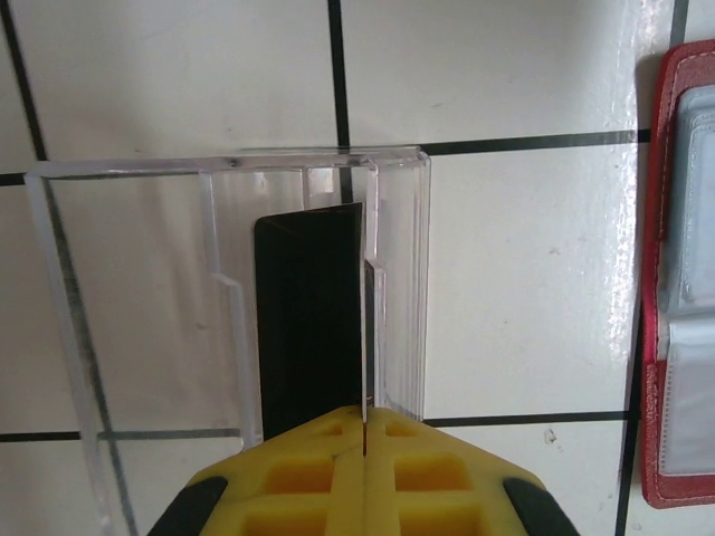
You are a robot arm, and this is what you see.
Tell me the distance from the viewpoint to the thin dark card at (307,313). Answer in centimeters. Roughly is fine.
11
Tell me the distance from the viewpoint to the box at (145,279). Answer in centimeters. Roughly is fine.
15
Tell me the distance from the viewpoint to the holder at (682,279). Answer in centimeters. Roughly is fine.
14
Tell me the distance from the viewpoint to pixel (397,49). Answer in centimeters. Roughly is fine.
13
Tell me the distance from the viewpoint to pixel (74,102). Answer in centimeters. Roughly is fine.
14
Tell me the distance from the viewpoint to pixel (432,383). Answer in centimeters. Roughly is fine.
16
